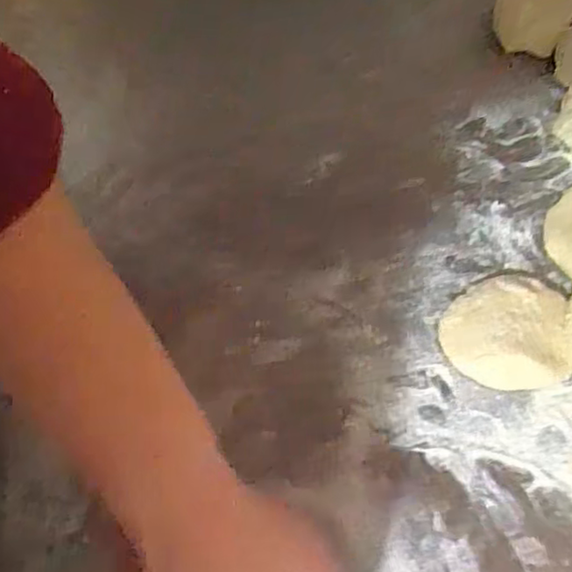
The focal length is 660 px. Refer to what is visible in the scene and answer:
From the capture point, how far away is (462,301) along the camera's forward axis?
38.6 centimetres

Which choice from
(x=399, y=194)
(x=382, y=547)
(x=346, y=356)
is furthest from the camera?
(x=399, y=194)

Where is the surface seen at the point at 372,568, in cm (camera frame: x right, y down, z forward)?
(4.4, 14.5, 34.3)

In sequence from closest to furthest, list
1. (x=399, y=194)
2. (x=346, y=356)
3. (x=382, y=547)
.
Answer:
(x=382, y=547), (x=346, y=356), (x=399, y=194)

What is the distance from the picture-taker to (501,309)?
37.6 cm

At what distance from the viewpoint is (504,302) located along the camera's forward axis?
14.87 inches

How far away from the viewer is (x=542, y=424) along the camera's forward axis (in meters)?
0.37

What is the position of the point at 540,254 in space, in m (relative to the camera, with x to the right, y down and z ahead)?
(0.152, -0.019, 0.401)

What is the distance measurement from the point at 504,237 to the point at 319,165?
0.12 metres

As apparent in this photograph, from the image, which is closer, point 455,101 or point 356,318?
point 356,318

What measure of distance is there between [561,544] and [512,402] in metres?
0.07

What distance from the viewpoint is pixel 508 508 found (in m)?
0.35

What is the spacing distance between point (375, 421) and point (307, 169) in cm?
16.9

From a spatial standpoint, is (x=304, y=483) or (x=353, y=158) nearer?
(x=304, y=483)

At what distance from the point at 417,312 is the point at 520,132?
141 millimetres

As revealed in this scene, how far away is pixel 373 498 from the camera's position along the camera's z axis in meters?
0.36

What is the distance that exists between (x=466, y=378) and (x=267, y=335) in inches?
4.55

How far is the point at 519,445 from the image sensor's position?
365 mm

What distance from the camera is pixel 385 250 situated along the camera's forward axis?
41.0 cm

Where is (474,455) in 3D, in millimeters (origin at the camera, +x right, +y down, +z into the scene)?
(102, 92, 364)

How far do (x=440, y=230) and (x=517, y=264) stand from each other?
4.9 cm

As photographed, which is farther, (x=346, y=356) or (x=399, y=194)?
(x=399, y=194)

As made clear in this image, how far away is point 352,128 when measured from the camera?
443mm
